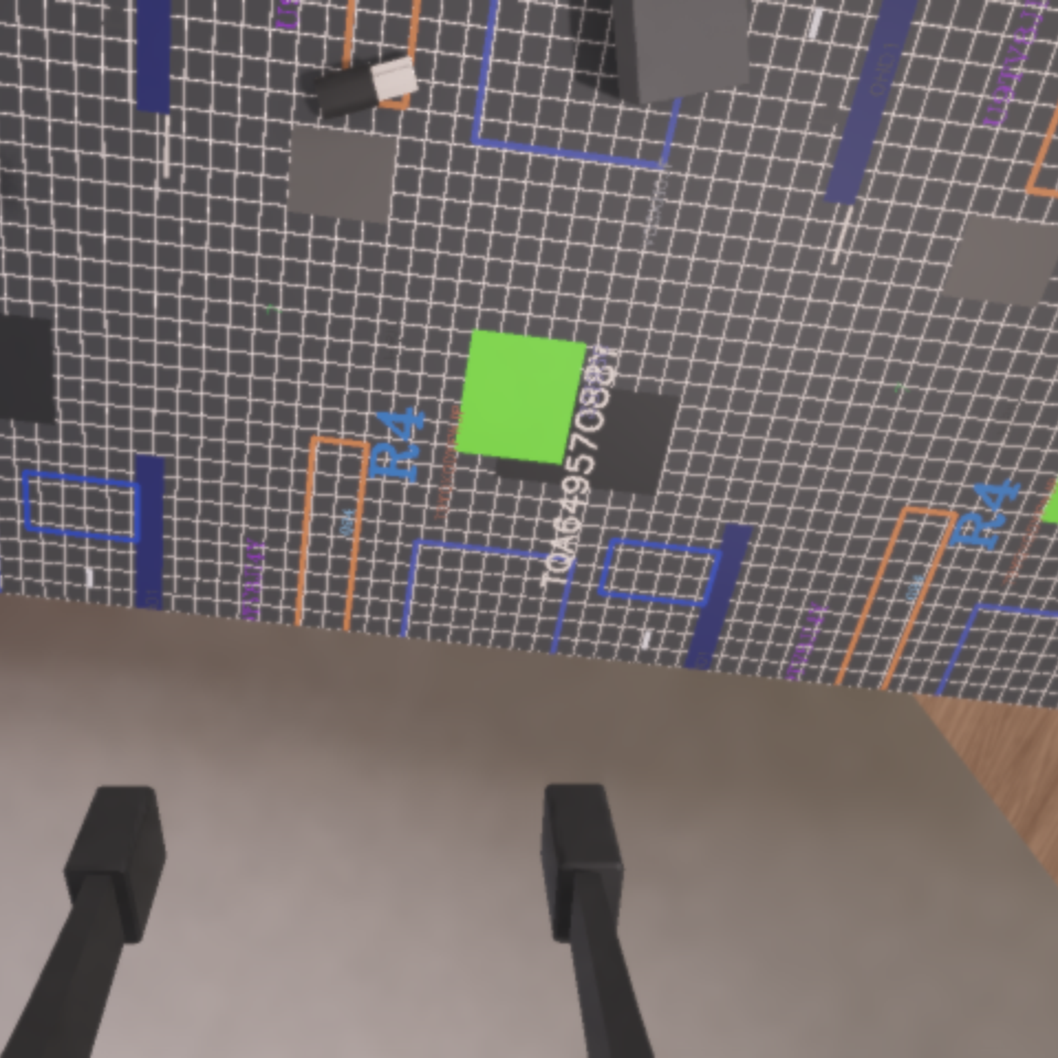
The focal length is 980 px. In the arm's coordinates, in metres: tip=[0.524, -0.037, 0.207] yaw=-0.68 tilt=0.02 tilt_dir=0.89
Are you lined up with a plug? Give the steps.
Plug: at (362, 87)
Going straight down, the gripper lands at: (395, 300)
Gap right in the picture ≈ -0.009 m
Gap up in the picture ≈ 0.080 m
Picture right, in the arm's axes = (cos(yaw), sin(yaw)) = (cos(-0.68), sin(-0.68)) = (0.778, -0.629)
Picture up, in the arm's axes = (-sin(yaw), cos(yaw)) = (0.629, 0.778)
Move = gap right × picture right + gap up × picture up = -0.009 × (0.778, -0.629) + 0.080 × (0.629, 0.778) = (0.043, 0.068) m
Target = tip + move = (0.524, -0.037) + (0.043, 0.068) = (0.567, 0.031) m
Distance to move = √(0.043² + 0.068²) = 0.080 m
Lined up (within 0.02 m)? 0.080 ≥ 0.02, so no
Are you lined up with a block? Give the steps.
Block: at (679, 47)
Going straight down, the gripper lands at: (395, 300)
Gap right in the picture ≈ 0.098 m
Gap up in the picture ≈ 0.091 m
Picture right, in the arm's axes = (cos(yaw), sin(yaw)) = (cos(-0.68), sin(-0.68)) = (0.778, -0.629)
Picture up, in the arm's axes = (-sin(yaw), cos(yaw)) = (0.629, 0.778)
Move = gap right × picture right + gap up × picture up = 0.098 × (0.778, -0.629) + 0.091 × (0.629, 0.778) = (0.133, 0.009) m
Target = tip + move = (0.524, -0.037) + (0.133, 0.009) = (0.657, -0.028) m
Distance to move = √(0.133² + 0.009²) = 0.133 m
Lined up (within 0.02 m)? 0.133 ≥ 0.02, so no
